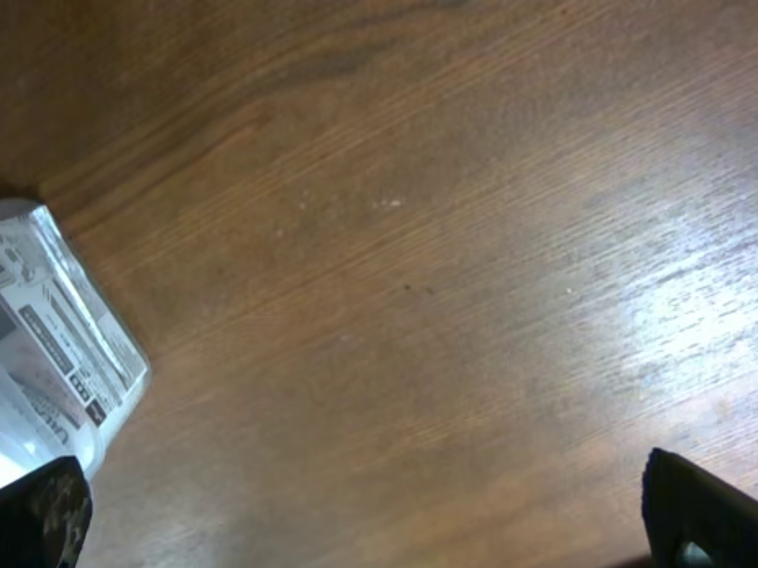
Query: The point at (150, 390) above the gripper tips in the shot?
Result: yes
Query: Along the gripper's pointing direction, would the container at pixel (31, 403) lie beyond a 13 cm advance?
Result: no
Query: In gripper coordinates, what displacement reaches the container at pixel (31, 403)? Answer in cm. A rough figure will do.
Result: left 11 cm / down 4 cm / forward 8 cm
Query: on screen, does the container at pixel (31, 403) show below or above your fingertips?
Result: above
